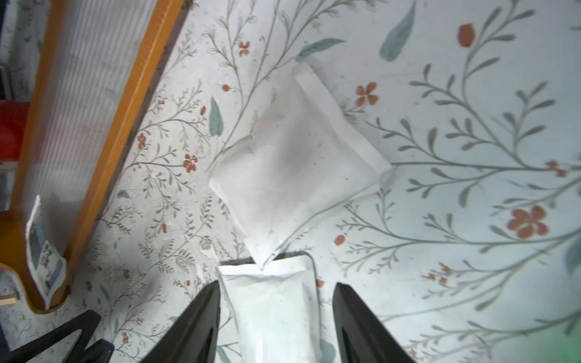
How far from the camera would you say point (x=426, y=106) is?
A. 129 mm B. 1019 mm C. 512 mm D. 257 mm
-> A.
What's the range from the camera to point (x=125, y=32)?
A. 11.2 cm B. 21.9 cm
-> B.
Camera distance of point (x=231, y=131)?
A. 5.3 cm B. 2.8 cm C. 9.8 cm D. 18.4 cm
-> D.
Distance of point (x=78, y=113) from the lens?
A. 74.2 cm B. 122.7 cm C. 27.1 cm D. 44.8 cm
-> C.
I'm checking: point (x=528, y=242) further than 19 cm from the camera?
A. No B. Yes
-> A.
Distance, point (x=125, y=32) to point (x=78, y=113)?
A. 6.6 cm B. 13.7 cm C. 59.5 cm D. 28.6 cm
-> B.
